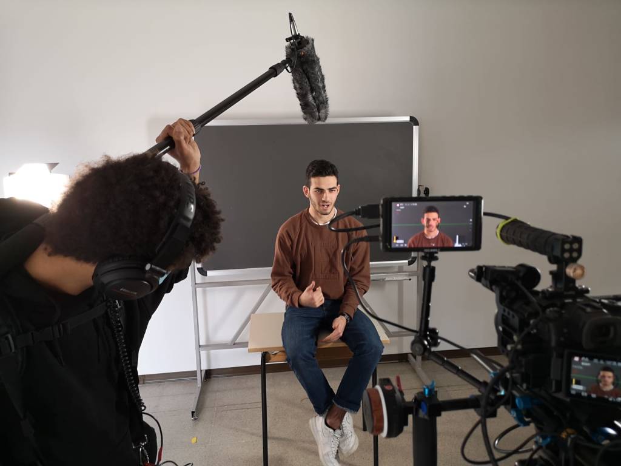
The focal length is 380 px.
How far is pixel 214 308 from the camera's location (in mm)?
2605

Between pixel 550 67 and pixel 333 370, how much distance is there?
2602mm

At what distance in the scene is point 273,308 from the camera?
2641 millimetres

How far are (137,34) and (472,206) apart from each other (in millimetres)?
2381

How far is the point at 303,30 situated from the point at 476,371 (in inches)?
101

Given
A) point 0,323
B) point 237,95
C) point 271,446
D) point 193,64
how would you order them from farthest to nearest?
point 193,64 > point 271,446 > point 237,95 > point 0,323

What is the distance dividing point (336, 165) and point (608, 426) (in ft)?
6.72

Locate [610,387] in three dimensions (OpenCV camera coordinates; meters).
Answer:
(0.44, 0.23, 0.56)

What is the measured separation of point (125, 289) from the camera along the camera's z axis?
0.72 meters

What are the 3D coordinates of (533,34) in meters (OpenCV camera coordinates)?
(1.52, -1.35, 2.59)

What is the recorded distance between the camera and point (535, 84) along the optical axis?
264 centimetres

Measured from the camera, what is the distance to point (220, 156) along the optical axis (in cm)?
239

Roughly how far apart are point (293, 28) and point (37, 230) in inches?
40.3

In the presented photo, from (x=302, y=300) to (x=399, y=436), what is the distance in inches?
37.4

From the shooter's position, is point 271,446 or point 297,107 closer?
point 271,446

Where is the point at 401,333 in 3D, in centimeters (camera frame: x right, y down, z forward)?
(64, 70, 266)

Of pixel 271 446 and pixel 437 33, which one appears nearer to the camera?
pixel 271 446

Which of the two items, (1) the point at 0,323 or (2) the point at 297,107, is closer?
(1) the point at 0,323

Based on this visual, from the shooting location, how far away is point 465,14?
2.51m

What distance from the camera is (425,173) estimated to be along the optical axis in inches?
104

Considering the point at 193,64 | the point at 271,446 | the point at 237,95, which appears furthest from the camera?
the point at 193,64

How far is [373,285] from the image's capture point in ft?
8.91

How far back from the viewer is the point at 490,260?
2.79 m
